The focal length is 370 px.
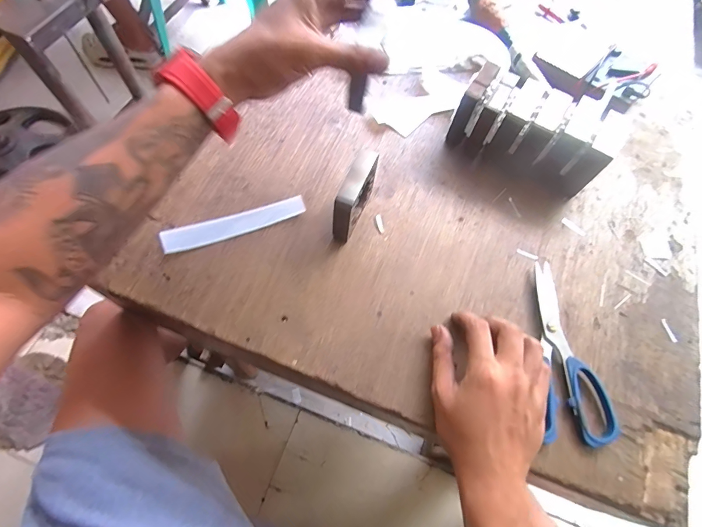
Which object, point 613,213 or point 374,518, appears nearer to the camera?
point 613,213

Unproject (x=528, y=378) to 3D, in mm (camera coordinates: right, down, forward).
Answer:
(151, 97, 314)

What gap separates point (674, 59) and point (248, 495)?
105.8 cm

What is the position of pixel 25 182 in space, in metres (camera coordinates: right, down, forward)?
(-0.215, -0.054, 0.244)

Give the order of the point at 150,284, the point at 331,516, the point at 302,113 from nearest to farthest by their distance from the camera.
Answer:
the point at 150,284 → the point at 302,113 → the point at 331,516

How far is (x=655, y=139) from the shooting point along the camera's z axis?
0.517 m

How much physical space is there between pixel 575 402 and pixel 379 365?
18.6 centimetres

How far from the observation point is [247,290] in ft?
1.269

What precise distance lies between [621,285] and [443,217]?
0.212 m

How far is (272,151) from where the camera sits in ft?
1.519

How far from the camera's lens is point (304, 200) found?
0.435 metres

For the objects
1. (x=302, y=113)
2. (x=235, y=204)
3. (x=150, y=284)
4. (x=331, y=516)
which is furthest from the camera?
(x=331, y=516)

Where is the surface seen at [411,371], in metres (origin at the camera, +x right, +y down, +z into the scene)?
(0.059, 0.105, 0.362)

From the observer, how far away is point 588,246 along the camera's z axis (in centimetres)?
43.5

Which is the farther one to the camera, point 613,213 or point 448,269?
point 613,213

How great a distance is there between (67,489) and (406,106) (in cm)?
60.3

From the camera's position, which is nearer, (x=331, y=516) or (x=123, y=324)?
(x=123, y=324)

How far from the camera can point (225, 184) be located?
440 mm

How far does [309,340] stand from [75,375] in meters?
0.325

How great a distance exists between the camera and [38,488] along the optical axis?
1.312 feet

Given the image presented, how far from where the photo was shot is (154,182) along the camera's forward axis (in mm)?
287

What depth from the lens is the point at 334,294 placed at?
38.9 centimetres

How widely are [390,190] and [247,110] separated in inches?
8.52
